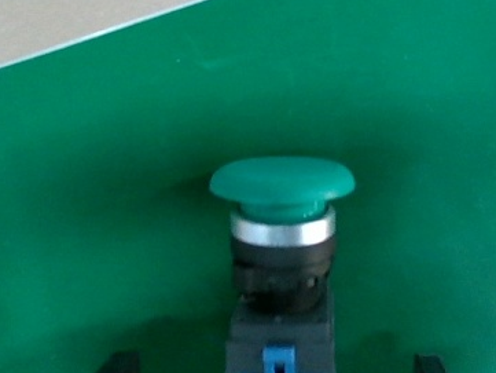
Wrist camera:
> Please determine whether the green button at 280,259 is within 8.7 centimetres of the gripper's fingertips in straight-line distance.
yes
> With the dark-green belt at 492,94 as the reference, is the green button at 280,259 down or up on screen?
down
> Horizontally in the image, is the dark-green belt at 492,94 on the left or the right of the green button at 280,259?
right
